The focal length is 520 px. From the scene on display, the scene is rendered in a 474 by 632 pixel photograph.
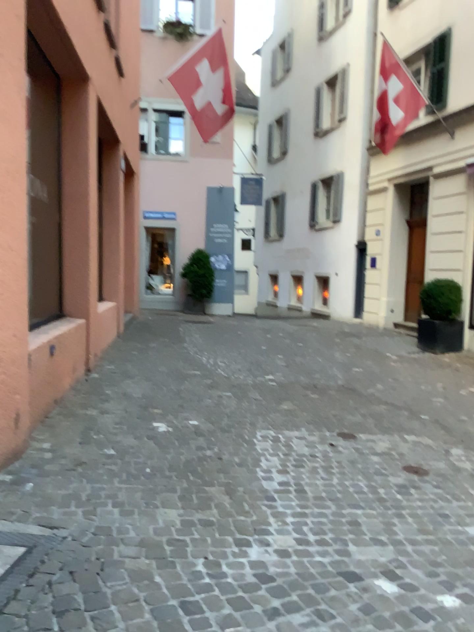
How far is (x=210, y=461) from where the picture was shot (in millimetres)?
3664

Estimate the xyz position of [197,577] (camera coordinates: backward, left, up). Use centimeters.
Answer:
(-222, 16, -114)

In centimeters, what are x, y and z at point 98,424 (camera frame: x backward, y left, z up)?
(-421, 111, -93)

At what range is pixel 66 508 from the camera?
2734mm

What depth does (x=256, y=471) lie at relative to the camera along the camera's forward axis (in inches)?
141

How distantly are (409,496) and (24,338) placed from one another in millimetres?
2696

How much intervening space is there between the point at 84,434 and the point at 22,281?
4.36 feet

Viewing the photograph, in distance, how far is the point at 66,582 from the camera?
210cm

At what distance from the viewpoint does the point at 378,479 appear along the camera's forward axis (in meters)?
3.67

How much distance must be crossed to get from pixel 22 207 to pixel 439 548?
308 centimetres

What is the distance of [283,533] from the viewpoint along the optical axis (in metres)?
2.73

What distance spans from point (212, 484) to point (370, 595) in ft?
4.16

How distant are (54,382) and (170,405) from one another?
110 cm

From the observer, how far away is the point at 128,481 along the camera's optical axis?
317 centimetres

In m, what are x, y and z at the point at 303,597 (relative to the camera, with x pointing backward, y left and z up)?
(-2.17, -0.28, -1.20)

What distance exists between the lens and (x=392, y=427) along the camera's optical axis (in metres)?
4.97

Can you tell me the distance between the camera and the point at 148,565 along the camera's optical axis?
2270 millimetres
